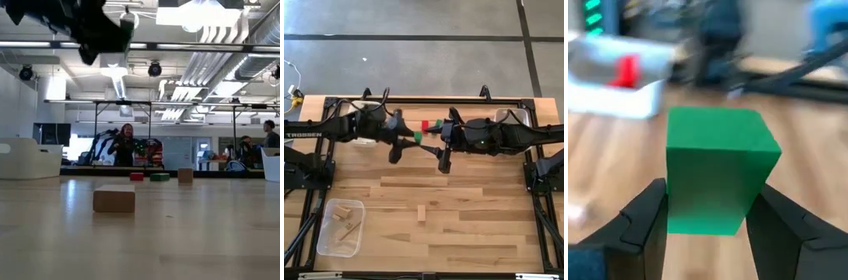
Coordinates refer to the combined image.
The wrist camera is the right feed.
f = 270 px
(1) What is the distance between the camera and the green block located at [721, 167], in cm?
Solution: Approximately 7.6 centimeters.
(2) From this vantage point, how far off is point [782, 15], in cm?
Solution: Approximately 328.9 centimeters.
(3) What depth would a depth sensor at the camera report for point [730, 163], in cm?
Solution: Approximately 7.5 centimeters.
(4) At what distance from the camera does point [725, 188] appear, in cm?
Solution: Approximately 8.5 centimeters.
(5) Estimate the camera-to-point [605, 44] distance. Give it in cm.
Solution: Approximately 54.3 centimeters.
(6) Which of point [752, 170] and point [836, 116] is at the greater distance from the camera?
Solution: Point [836, 116].
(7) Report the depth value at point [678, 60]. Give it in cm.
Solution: Approximately 65.4 centimeters.
